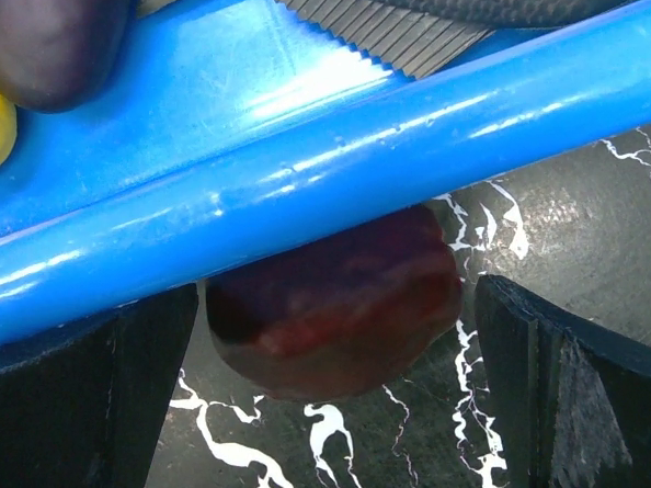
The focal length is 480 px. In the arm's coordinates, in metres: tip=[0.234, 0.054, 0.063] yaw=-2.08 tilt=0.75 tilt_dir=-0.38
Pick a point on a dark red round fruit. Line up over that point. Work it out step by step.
Dark red round fruit: pixel (329, 313)
Where the gripper would land: (333, 284)
Gap right in the picture ~ 0.002 m
Gap up in the picture ~ -0.003 m
Picture right, in the arm's axes = (cos(yaw), sin(yaw)) = (cos(-2.08), sin(-2.08)) = (-0.487, -0.873)
Picture up, in the arm's axes = (-sin(yaw), cos(yaw)) = (0.873, -0.487)
Move = gap right * picture right + gap up * picture up = 0.002 * (-0.487, -0.873) + (-0.003) * (0.873, -0.487) = (-0.004, 0.000) m
New position = tip + move = (0.234, 0.054) + (-0.004, 0.000) = (0.230, 0.054) m
Distance to move = sqrt((-0.004)**2 + 0.000**2) = 0.004 m
Lined up already (within 0.02 m)? 0.004 < 0.02, so yes
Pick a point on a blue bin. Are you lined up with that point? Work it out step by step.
Blue bin: pixel (264, 185)
Where the gripper would land: (333, 284)
Gap right in the picture ~ -0.004 m
Gap up in the picture ~ 0.033 m
Picture right, in the arm's axes = (cos(yaw), sin(yaw)) = (cos(-2.08), sin(-2.08)) = (-0.487, -0.873)
Picture up, in the arm's axes = (-sin(yaw), cos(yaw)) = (0.873, -0.487)
Move = gap right * picture right + gap up * picture up = -0.004 * (-0.487, -0.873) + 0.033 * (0.873, -0.487) = (0.031, -0.013) m
New position = tip + move = (0.234, 0.054) + (0.031, -0.013) = (0.265, 0.041) m
Distance to move = sqrt(0.031**2 + (-0.013)**2) = 0.034 m
Lined up (within 0.02 m)? 0.034 >= 0.02, so no
